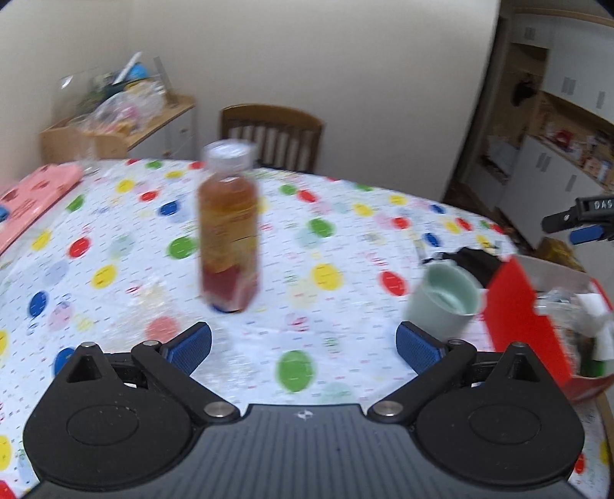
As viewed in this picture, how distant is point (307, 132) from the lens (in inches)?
42.83

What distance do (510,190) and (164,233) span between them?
2686 millimetres

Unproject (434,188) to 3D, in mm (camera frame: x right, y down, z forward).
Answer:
(664, -341, 1340)

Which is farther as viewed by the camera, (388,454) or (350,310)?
(350,310)

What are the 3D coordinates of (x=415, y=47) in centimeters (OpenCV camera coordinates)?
(46.4, -86.5, 90.0)

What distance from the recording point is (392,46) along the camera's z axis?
0.905 metres

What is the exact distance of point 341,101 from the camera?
3.521ft

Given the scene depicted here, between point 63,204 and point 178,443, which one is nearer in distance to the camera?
point 178,443

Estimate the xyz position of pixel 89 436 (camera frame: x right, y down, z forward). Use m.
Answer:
(-0.044, 0.037, 0.037)

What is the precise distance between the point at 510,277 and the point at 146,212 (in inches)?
22.64

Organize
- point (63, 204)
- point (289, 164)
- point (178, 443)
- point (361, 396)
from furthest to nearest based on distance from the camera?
point (289, 164) → point (63, 204) → point (361, 396) → point (178, 443)

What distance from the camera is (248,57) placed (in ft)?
3.070

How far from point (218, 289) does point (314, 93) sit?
40.91 inches

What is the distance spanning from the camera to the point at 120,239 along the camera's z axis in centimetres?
37.9

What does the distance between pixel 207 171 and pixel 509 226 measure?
8.941ft

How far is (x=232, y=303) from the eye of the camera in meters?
0.306

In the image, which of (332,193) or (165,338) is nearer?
(165,338)

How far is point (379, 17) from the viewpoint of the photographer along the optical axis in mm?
826

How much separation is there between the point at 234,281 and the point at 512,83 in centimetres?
328.5

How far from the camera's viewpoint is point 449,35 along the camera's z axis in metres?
0.840

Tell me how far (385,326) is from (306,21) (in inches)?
44.30

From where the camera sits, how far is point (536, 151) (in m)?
1.674

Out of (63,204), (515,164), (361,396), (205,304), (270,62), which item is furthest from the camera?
(515,164)
